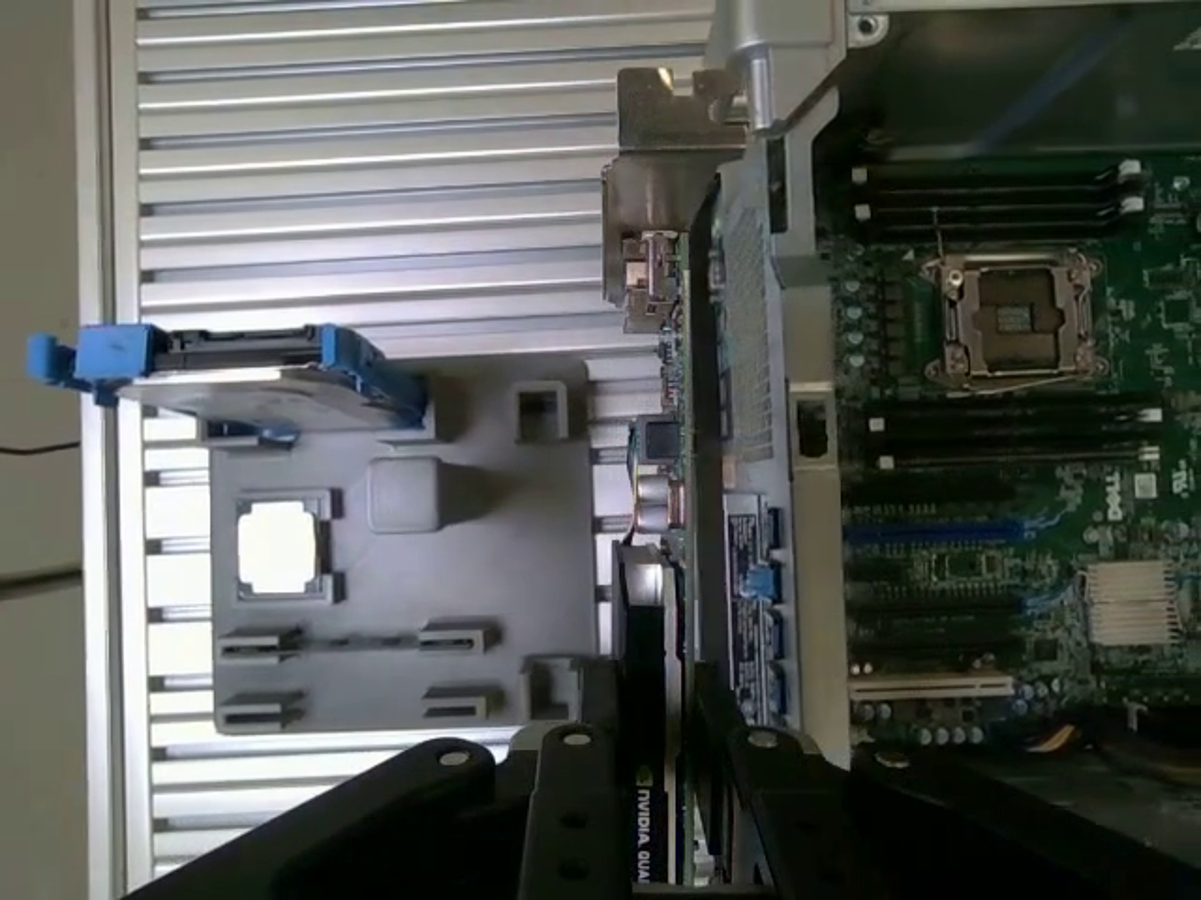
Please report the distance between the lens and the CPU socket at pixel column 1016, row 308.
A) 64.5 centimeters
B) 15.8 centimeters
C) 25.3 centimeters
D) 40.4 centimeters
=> D) 40.4 centimeters
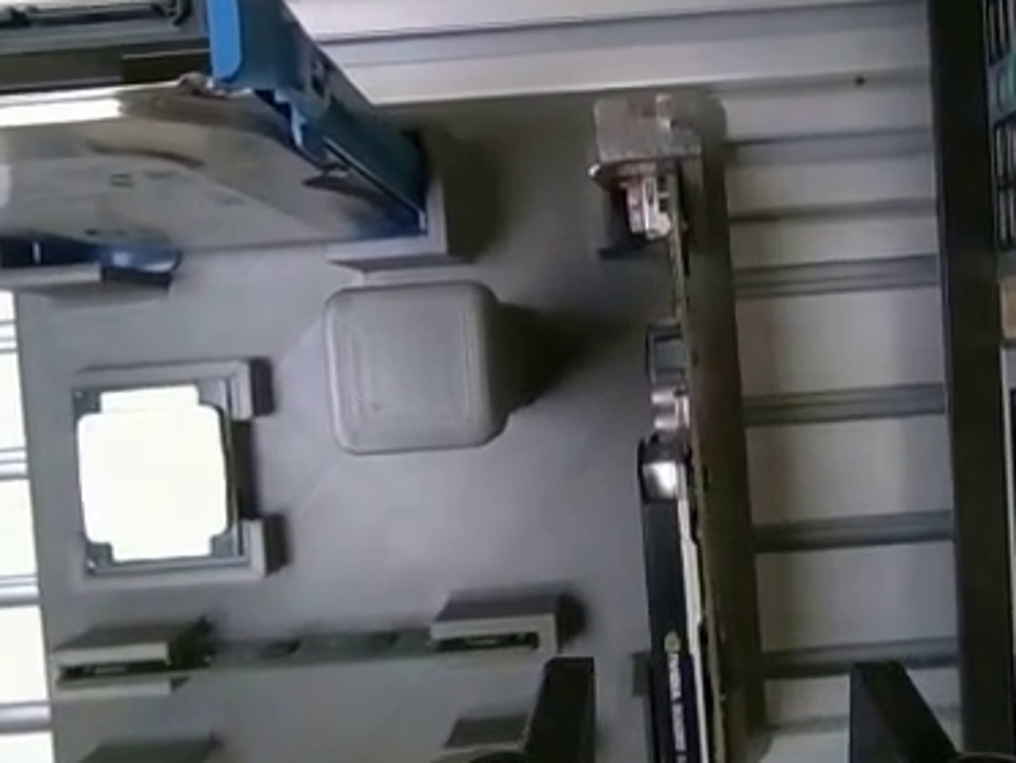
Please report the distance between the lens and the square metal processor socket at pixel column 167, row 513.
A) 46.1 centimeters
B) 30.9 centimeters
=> B) 30.9 centimeters
